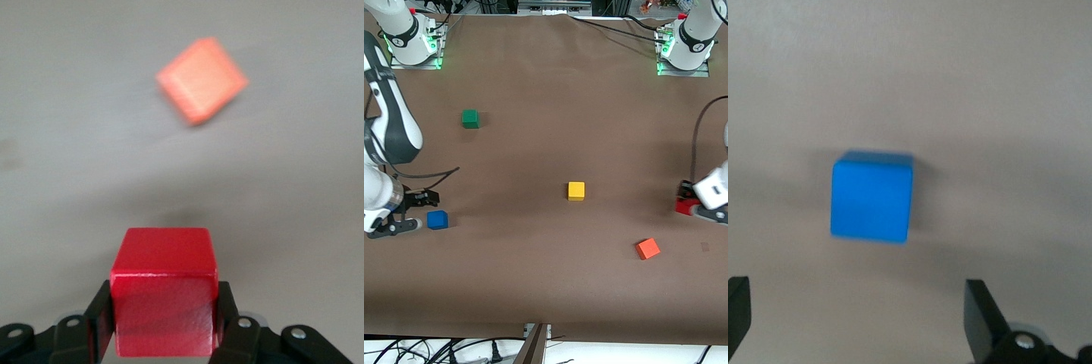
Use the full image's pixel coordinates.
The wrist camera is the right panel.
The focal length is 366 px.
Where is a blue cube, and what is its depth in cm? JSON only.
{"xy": [870, 195], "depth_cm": 22.5}
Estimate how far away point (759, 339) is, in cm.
30.6
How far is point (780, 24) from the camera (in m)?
0.252
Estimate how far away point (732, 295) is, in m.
0.132
